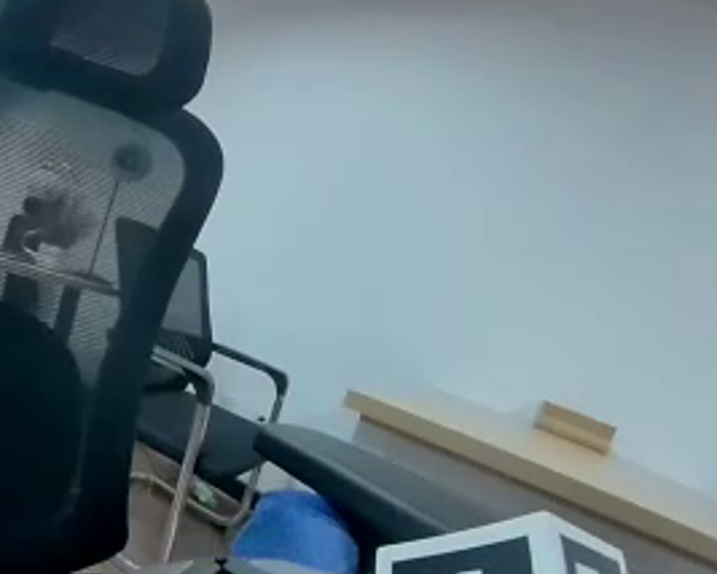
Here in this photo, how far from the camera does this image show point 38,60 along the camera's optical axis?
0.955 ft

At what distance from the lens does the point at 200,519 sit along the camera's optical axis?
1.281 m

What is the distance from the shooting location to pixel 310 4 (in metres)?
1.970

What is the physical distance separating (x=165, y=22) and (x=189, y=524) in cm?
150.6

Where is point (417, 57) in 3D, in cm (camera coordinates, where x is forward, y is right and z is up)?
(176.3, 29.5, 98.1)

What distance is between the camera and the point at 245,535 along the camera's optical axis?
22.6 centimetres

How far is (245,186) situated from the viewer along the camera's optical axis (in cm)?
186.1

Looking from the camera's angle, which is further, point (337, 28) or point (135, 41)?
point (337, 28)

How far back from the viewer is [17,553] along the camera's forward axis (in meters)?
0.244

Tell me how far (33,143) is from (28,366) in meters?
0.213

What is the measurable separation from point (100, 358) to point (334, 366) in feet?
4.223

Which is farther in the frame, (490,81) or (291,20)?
(291,20)

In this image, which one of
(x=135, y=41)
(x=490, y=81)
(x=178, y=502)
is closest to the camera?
(x=135, y=41)

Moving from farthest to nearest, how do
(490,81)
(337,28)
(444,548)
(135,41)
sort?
(337,28), (490,81), (135,41), (444,548)

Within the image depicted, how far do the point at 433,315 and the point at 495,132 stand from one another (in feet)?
2.432

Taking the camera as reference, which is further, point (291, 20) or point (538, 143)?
point (291, 20)

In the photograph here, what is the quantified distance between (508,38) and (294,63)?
95.9 cm

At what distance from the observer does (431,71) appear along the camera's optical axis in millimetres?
1736

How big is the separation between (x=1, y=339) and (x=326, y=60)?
1.977 meters

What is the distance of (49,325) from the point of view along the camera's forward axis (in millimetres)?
292

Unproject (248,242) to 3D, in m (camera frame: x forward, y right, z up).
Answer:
(1.796, -0.480, 0.209)

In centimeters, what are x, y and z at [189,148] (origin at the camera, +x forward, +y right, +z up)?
(44.5, -18.6, 16.9)

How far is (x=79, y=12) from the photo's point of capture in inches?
11.85
